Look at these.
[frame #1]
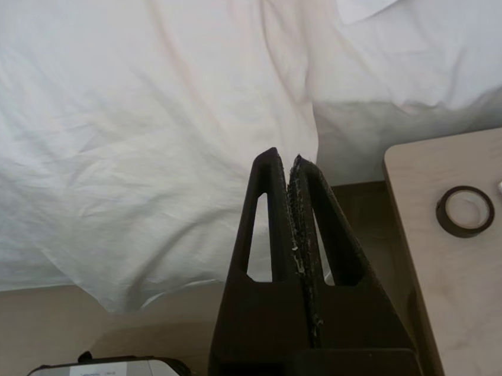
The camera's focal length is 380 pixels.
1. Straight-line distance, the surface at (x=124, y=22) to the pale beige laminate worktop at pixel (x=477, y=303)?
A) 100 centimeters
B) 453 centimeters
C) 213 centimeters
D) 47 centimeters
D)
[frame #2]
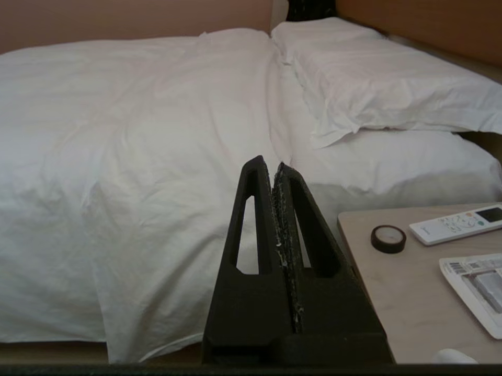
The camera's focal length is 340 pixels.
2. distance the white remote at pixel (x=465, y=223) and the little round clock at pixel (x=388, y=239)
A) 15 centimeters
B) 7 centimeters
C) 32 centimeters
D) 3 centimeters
A)
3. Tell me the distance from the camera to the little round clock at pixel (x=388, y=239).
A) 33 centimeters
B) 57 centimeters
B)
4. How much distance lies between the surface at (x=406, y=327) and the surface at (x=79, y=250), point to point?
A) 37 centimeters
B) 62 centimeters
B)
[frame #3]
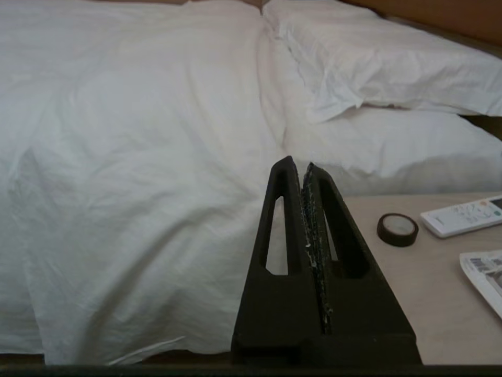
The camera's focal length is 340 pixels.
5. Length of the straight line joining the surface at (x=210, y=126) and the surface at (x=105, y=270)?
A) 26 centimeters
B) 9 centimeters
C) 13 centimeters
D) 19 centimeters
A)
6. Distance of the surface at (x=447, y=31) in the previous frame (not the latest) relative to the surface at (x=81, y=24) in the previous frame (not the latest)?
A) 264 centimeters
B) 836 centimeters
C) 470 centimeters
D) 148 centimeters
A)
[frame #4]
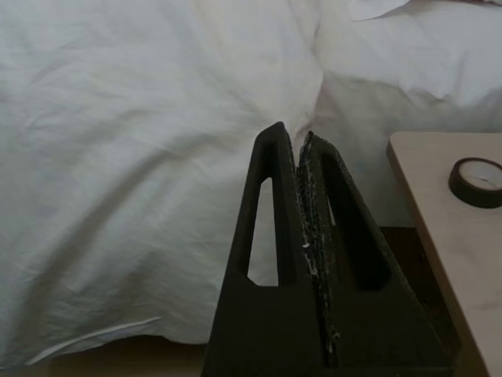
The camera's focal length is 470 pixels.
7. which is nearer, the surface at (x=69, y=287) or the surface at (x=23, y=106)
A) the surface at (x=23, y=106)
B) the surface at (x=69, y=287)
A)
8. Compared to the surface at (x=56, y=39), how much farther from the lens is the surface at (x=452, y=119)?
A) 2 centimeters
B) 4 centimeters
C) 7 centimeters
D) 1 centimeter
C)
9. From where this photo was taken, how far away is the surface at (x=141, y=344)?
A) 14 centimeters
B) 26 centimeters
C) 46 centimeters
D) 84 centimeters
D)
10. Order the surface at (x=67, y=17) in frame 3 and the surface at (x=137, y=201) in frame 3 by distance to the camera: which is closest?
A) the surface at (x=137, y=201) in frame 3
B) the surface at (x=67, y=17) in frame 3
A)
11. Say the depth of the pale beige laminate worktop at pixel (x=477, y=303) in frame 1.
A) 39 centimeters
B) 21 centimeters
A)
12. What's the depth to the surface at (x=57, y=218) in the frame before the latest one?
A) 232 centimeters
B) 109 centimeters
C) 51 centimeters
C)
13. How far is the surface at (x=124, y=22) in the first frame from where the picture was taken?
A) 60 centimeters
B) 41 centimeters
B)
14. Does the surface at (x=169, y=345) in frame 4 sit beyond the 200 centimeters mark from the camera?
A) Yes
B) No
B)
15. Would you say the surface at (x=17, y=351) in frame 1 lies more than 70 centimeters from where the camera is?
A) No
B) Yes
B)
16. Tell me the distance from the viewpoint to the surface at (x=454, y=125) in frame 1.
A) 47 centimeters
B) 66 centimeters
A)
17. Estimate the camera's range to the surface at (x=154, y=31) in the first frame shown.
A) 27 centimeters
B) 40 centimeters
B)
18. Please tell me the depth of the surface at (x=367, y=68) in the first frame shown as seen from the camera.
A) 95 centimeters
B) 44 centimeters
B)
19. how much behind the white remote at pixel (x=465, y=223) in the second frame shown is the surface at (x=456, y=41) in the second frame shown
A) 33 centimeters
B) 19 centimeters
A)
